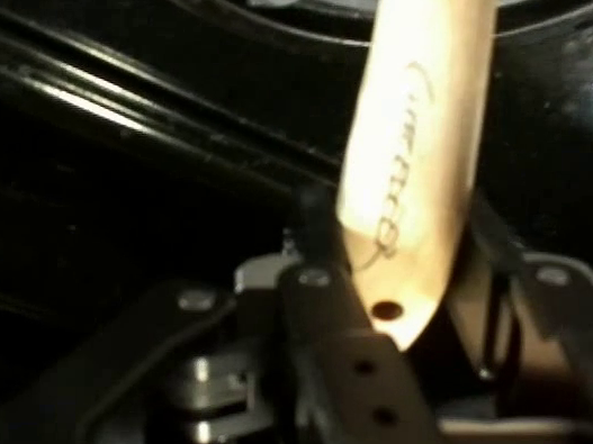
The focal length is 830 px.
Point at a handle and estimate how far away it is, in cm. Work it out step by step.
Pixel: (410, 163)
Endpoints: (372, 37), (491, 57)
Span in the image = sqrt((491 - 372)^2 + (57 - 37)^2) = 121 px
Actual span ≈ 2.2 cm
Distance from the camera = focal length * actual span / span in the image = 830 * 2.2 / 121 = 15.1 cm
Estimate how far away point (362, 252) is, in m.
0.15
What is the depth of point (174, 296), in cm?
11.9
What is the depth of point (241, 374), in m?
0.12
